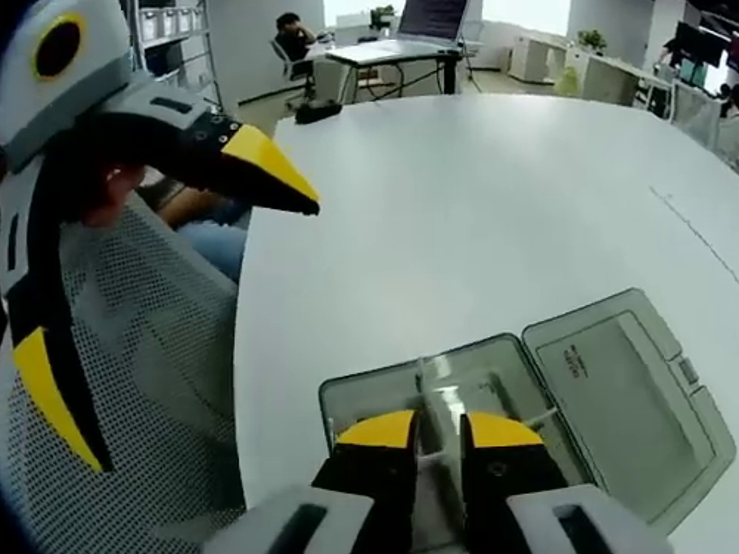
What's the camera's distance to the grey lidded fixture at (x=521, y=402) (centimetres)? Tell me briefly.
Answer:
The distance between the lens and the grey lidded fixture at (x=521, y=402) is 14.3 cm.
What's the camera's distance to point (x=416, y=148) (centimetres)? Tell me briefly.
Answer:
The distance between the lens and point (x=416, y=148) is 43.6 cm.
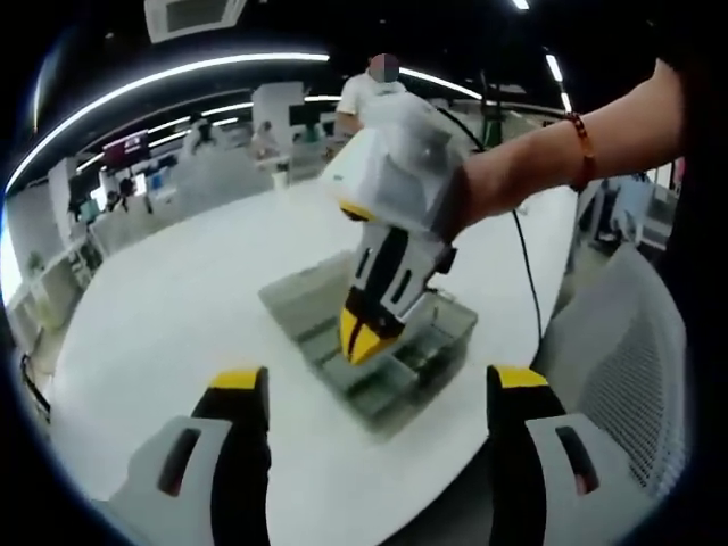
What's the camera's distance to point (x=565, y=267) (centimetres)? Tell me briefly.
Answer:
The distance between the lens and point (x=565, y=267) is 39.7 cm.
What's the camera's distance to the fixture at (x=444, y=341) (centimetres)? Tell me briefly.
Answer:
The distance between the lens and the fixture at (x=444, y=341) is 21.8 cm.
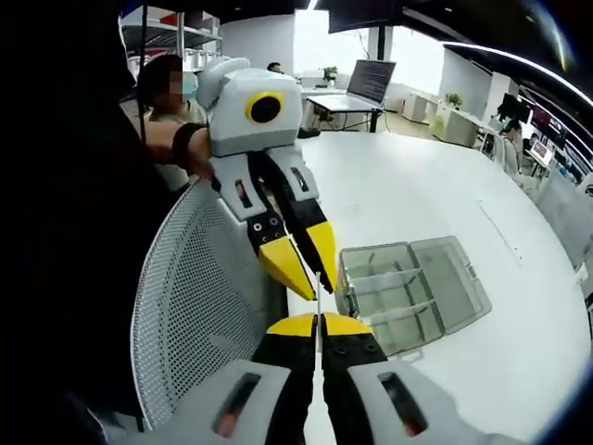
What's the camera's distance to the white tabletop at (x=445, y=195) (centimetres)? Tell me briefly.
Answer:
The distance between the lens and the white tabletop at (x=445, y=195) is 46.2 cm.
What's the camera's distance to point (x=269, y=92) (centimetres)? Tell me briefly.
Answer:
The distance between the lens and point (x=269, y=92) is 10.9 cm.
